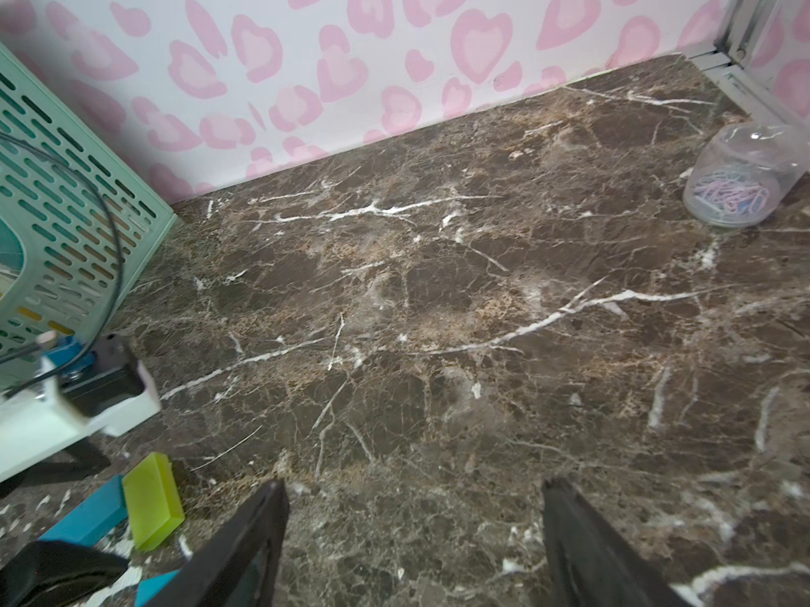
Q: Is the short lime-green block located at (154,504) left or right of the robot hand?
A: Left
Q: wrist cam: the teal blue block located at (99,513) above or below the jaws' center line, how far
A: Down: 171 mm
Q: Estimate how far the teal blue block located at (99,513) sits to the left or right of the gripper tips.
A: Left: 250 mm
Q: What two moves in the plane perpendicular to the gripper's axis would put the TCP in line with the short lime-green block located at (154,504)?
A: Left: 198 mm, down: 156 mm
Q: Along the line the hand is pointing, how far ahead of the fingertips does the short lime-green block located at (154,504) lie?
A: 104 mm
